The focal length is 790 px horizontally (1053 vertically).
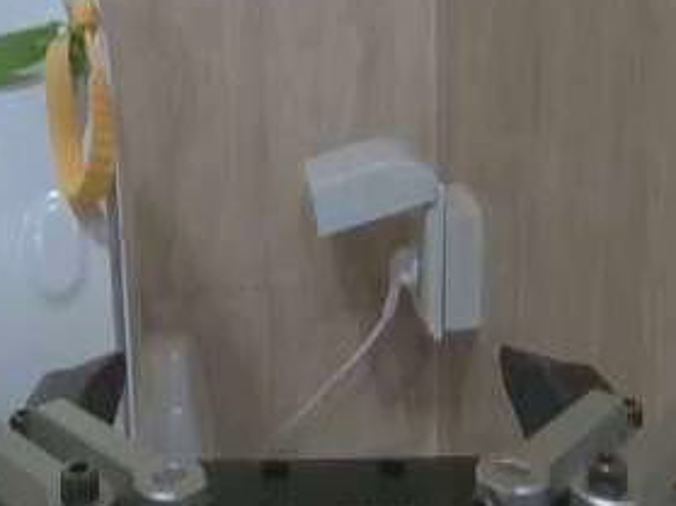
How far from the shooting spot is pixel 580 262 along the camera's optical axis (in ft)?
1.710

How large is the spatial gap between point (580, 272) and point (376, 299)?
0.319 metres

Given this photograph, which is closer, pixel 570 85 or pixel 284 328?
pixel 570 85

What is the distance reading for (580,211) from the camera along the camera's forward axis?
514 mm

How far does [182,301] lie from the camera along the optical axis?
807mm

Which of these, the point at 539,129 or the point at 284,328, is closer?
the point at 539,129

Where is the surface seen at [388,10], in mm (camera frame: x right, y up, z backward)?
(49, 176, -759)

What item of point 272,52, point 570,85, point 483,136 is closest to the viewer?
point 570,85

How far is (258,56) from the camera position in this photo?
0.770 metres

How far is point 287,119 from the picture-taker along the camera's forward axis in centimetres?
78.3

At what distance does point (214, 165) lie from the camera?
0.790 metres

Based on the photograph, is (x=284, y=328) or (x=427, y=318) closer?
(x=427, y=318)

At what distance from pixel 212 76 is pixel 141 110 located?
0.248ft

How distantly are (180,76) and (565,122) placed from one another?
0.401 metres

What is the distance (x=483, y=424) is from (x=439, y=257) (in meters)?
0.121

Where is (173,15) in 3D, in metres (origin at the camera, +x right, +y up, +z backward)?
(-0.163, 0.176, -0.761)

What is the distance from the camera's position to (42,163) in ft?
1.522

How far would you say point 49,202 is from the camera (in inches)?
18.21

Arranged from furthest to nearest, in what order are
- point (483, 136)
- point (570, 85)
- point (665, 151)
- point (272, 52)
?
point (272, 52) > point (483, 136) > point (570, 85) > point (665, 151)

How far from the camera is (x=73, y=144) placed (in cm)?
45.0

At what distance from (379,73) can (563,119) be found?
28.0cm

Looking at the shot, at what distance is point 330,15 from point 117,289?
1.228 ft

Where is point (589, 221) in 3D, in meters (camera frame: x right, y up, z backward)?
(0.156, 0.015, -0.502)
